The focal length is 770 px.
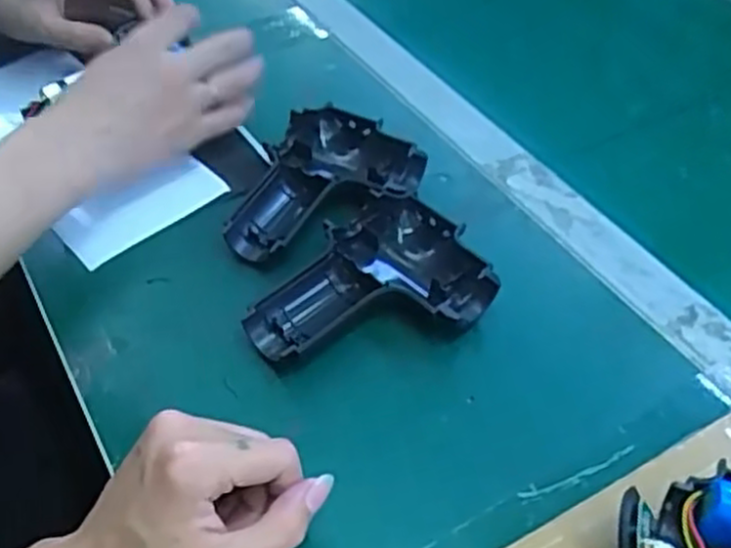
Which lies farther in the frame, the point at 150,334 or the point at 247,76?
the point at 247,76

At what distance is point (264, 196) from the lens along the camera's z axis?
49.9 cm

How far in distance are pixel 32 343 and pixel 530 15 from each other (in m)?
0.812

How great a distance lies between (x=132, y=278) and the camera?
18.30 inches

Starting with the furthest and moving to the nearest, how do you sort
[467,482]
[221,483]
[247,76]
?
1. [247,76]
2. [467,482]
3. [221,483]

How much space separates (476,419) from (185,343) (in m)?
0.166

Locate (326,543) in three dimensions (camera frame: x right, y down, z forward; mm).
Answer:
(-18, 125, 358)

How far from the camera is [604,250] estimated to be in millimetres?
495

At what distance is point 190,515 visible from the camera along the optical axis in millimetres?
301

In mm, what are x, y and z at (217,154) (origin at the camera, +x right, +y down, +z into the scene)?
(-104, -84, 536)

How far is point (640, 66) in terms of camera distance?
101.7 cm

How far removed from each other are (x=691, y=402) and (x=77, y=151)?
14.64 inches

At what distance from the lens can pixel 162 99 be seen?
0.480 m

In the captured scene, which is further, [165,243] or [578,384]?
[165,243]

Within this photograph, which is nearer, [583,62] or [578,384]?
[578,384]

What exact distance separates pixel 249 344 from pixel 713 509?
235 millimetres

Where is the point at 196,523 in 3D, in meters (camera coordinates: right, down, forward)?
(-0.068, 0.100, 0.307)

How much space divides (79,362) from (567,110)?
90.9cm

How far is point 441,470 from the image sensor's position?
1.268 ft

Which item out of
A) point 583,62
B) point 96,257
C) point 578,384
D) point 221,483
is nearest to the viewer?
point 221,483

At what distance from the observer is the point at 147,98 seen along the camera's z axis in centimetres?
47.4

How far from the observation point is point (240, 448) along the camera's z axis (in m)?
0.317

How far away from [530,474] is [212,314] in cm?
19.5
